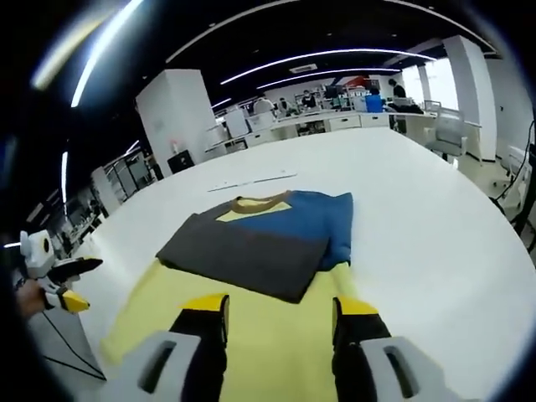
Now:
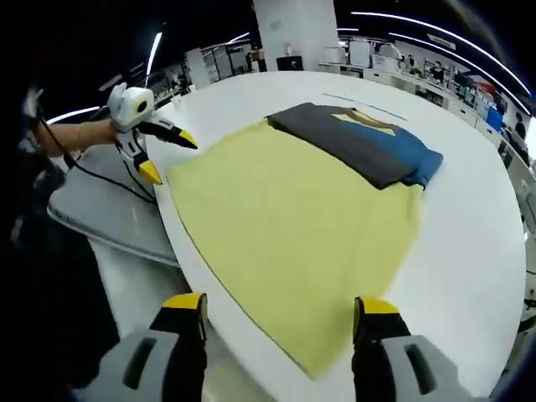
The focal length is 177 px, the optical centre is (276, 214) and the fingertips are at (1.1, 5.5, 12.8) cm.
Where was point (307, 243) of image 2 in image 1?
out of view
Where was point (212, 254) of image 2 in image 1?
out of view
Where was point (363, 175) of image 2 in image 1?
[271, 294]
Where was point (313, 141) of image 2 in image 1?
[205, 272]
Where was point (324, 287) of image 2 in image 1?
out of view
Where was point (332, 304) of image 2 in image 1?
out of view
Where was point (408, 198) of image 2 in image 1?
[334, 286]
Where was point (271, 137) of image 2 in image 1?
[168, 279]
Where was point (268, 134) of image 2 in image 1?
[164, 276]
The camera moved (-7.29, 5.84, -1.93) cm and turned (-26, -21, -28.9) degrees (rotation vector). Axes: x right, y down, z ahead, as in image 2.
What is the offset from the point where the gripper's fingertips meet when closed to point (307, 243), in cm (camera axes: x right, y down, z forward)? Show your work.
In image 1: out of view, so can't triangulate
Depth ≈ 16.3 cm
Right of the camera = (x - centre x) × depth / focal length = (307 - 276) × 16.3 / 177 = 2.9 cm
Down from the camera = (y - centre y) × depth / focal length = (243 - 214) × 16.3 / 177 = 2.7 cm
Offset = (right, down, depth) - fingertips = (2.9, 2.7, 16.3) - (1.1, 5.5, 12.8) = (1.8, -2.8, 3.5) cm
Between the fingers? no
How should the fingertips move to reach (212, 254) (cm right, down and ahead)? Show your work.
In image 1: out of view, so can't triangulate
Depth ≈ 17.5 cm
Right of the camera ≈ -6.8 cm
Down from the camera ≈ 4.2 cm
Offset = (right, down, depth) - fingertips = (-6.8, 4.2, 17.5) - (1.1, 5.5, 12.8) = (-7.9, -1.3, 4.7) cm
Between the fingers? no
